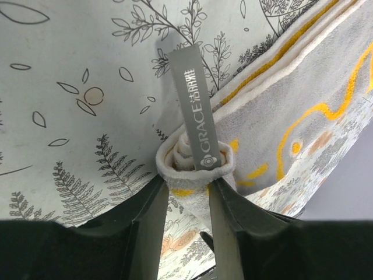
Which sits closer to the camera, the surface at x=101, y=216 or the surface at x=162, y=123, in this frame?
Answer: the surface at x=101, y=216
The grey tag at pixel x=194, y=107 is less than 9in from camera, true?
Answer: yes
From the camera, how far is the surface at x=279, y=163 in inches?
Answer: 9.1in
Which is nearer in depth, the surface at x=115, y=261 or the surface at x=255, y=38?
Answer: the surface at x=115, y=261
From this vantage point, how far off is the surface at x=329, y=20 in inches?
Answer: 6.1in
